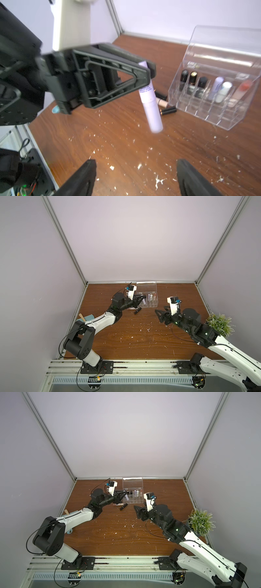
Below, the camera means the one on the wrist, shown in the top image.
Question: up or down in the cam view to aim at the lilac lipstick seen at x=152, y=107
Answer: up

Question: is the lilac lipstick seen at x=152, y=107 left of the jaws
Answer: no

Question: how far ahead along the gripper direction is the lilac lipstick seen at x=152, y=107
Report lengths in inches.
Answer: 2.3 inches

